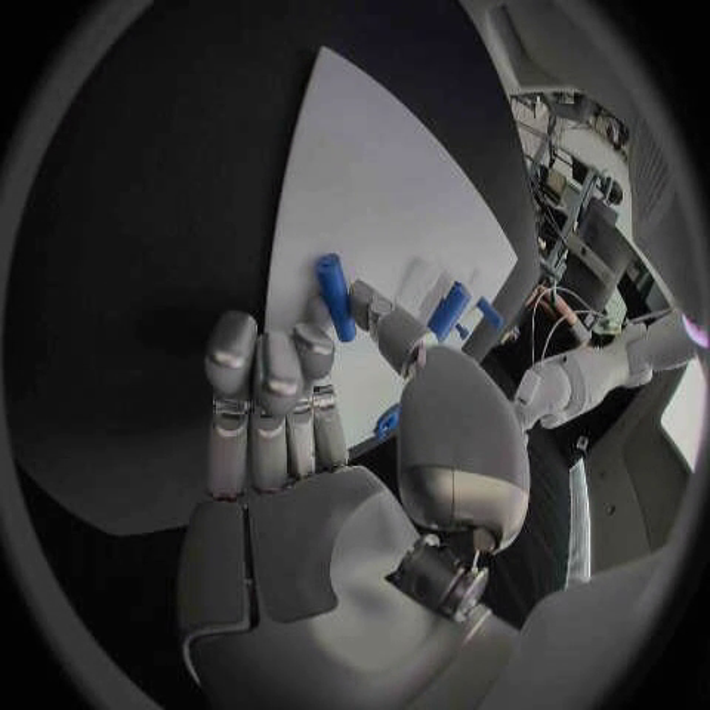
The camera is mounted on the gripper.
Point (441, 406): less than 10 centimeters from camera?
yes
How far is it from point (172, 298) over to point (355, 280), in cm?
They're about 11.3 centimeters apart.
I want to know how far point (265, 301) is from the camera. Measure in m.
The camera is 0.110 meters from point (265, 301).
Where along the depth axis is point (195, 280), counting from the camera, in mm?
83 millimeters or so.
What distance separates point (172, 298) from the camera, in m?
I'd say 0.080 meters.
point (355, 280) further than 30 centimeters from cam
no
